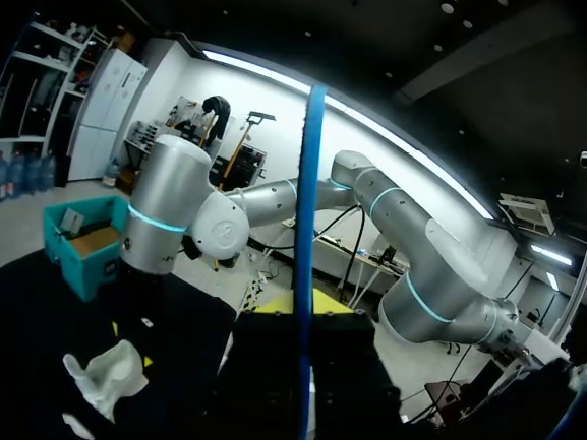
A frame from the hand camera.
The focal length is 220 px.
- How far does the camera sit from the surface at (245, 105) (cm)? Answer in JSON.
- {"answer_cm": 293.4}
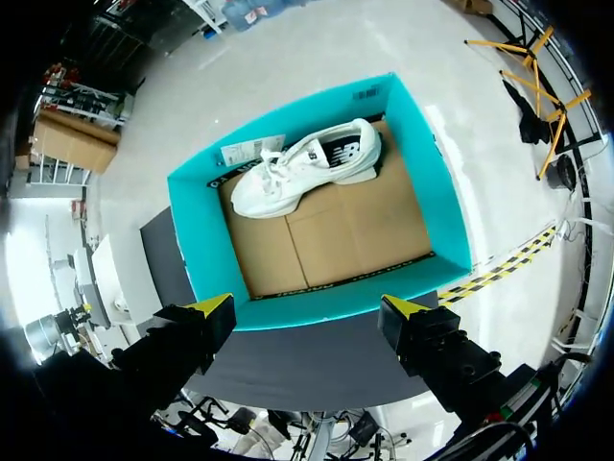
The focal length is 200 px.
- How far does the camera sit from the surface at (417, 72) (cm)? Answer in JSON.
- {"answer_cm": 86.3}
